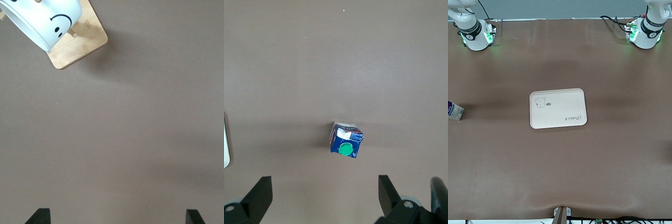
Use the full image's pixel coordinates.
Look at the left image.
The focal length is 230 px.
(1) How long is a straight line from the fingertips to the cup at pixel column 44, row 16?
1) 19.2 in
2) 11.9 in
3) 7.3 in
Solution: 2
